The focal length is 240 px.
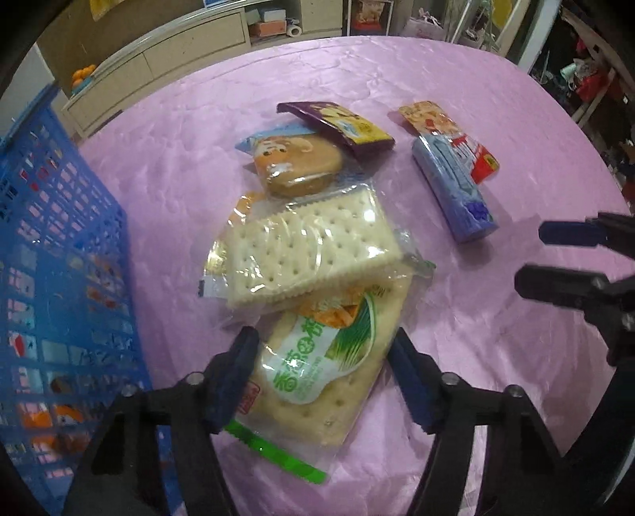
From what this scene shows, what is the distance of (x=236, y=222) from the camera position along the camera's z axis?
0.13 m

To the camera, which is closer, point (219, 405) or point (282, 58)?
point (219, 405)

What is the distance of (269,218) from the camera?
105 millimetres

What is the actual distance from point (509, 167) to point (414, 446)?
0.751 ft

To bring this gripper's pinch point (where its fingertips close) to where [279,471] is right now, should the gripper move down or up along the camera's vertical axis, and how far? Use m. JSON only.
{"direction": "down", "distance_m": 0.072}

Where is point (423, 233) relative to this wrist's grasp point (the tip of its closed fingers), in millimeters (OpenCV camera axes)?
(60, -54, 4)

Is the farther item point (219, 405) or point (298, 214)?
point (298, 214)

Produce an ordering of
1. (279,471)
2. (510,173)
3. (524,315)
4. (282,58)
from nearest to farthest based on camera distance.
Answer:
1. (279,471)
2. (524,315)
3. (510,173)
4. (282,58)

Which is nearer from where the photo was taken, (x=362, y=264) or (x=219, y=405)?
(x=219, y=405)

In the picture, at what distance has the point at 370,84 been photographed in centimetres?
18.8

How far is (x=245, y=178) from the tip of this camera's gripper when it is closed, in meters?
0.11

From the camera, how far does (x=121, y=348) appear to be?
0.306 ft

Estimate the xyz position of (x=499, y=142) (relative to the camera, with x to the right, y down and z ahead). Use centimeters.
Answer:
(17.5, -12.2, 16.7)

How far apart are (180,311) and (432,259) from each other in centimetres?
14.6

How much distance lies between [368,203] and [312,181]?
3.6cm

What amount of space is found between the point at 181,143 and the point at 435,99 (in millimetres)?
246

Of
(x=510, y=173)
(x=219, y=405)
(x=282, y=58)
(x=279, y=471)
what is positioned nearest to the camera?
(x=219, y=405)

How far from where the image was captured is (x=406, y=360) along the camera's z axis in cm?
8.8

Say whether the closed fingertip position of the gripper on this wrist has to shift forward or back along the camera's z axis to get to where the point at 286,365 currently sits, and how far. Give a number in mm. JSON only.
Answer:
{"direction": "back", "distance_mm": 34}

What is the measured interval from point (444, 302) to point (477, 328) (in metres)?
0.03

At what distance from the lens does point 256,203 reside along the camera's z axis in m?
0.13

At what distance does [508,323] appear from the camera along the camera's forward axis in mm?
115

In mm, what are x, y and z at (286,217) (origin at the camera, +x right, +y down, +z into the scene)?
(-15, -21, 104)

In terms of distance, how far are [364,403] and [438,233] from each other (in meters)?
0.10

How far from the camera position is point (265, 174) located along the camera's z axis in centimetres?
11.7

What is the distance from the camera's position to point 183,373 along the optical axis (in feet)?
0.35

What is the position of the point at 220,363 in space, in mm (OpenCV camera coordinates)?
(-38, 37, 81)
